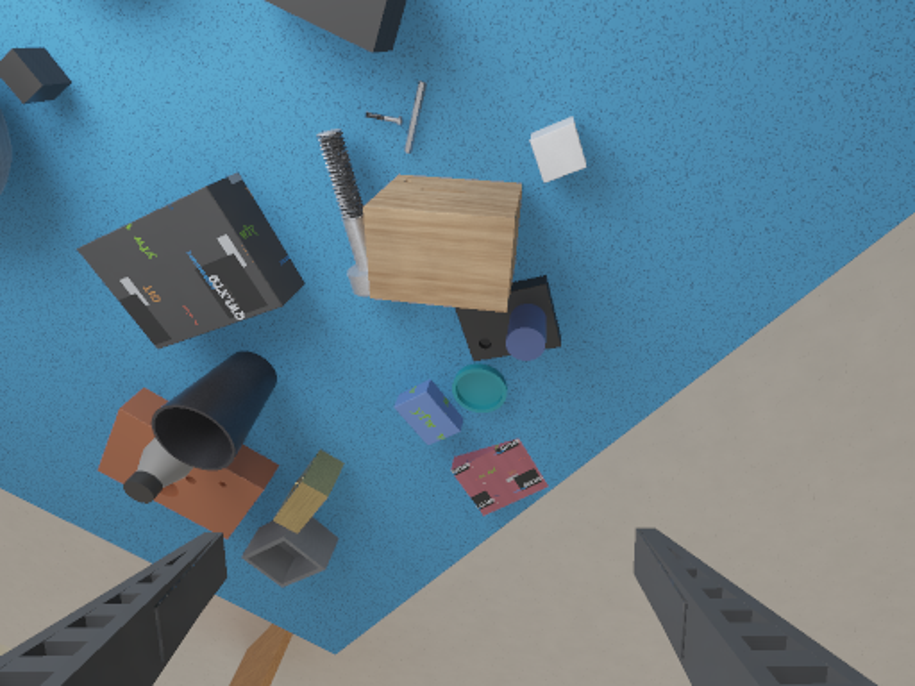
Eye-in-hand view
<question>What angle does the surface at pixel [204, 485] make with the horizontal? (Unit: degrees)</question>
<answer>1 deg</answer>
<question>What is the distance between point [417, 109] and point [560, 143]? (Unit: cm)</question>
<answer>10.8 centimeters</answer>
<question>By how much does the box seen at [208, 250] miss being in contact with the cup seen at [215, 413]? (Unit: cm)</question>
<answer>3.9 centimeters</answer>
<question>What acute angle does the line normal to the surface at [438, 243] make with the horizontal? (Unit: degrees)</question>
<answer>90 deg</answer>
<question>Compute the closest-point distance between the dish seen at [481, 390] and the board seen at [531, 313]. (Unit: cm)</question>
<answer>1.4 centimeters</answer>
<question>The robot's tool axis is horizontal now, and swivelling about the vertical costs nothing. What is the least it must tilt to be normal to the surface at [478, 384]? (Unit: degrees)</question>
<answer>89 deg</answer>
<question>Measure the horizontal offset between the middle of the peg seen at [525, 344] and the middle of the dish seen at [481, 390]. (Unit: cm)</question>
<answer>9.8 centimeters</answer>
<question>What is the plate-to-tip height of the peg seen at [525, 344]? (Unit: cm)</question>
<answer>4.0 centimeters</answer>
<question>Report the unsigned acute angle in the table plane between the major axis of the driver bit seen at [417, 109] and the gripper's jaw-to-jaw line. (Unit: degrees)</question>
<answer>73 deg</answer>
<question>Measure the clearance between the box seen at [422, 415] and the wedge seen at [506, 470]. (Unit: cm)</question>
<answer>4.1 centimeters</answer>
